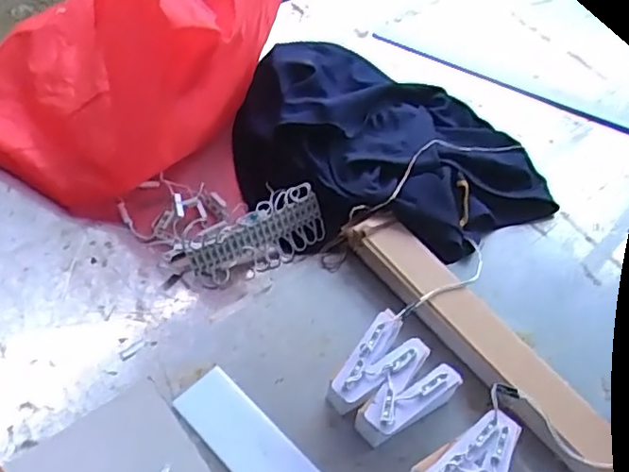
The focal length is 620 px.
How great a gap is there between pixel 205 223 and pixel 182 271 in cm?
6.0

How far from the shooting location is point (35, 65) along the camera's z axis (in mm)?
654

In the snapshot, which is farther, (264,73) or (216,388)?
(264,73)

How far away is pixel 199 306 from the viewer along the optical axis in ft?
1.897

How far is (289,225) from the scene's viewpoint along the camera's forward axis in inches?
24.04

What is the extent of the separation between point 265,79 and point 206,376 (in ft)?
1.045

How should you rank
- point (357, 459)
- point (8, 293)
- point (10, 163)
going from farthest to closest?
1. point (10, 163)
2. point (8, 293)
3. point (357, 459)

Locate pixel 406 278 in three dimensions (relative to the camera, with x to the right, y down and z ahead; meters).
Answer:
(0.087, 0.039, 0.586)

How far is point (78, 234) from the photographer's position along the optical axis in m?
0.616

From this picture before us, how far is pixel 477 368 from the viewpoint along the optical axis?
546 mm

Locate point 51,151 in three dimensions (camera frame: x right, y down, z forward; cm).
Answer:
(-26.8, -8.6, 63.6)

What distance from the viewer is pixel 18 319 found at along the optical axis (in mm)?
554

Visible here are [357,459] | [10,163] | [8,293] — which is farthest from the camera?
[10,163]

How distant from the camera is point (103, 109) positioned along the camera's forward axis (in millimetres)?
603

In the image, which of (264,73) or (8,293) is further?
(264,73)

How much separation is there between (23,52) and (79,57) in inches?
2.58

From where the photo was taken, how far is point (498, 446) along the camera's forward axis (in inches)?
18.48

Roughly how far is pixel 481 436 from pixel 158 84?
0.404 m

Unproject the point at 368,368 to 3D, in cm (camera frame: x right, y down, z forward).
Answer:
(4.3, 10.6, 49.7)

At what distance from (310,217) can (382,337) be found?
0.157 meters

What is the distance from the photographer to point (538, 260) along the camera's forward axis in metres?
0.638

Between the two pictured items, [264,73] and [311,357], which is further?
[264,73]

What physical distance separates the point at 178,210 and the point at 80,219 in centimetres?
10.4
